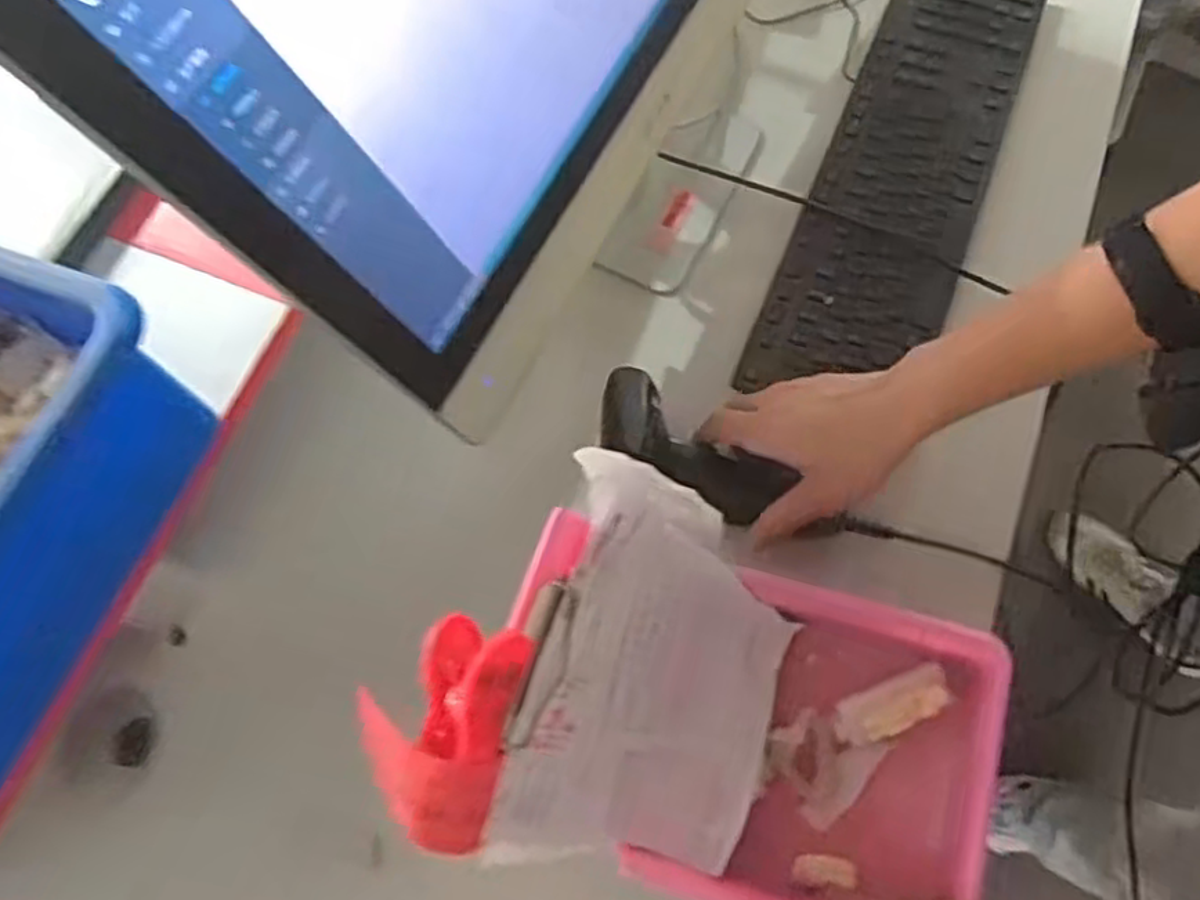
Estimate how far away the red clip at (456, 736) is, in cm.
32.1
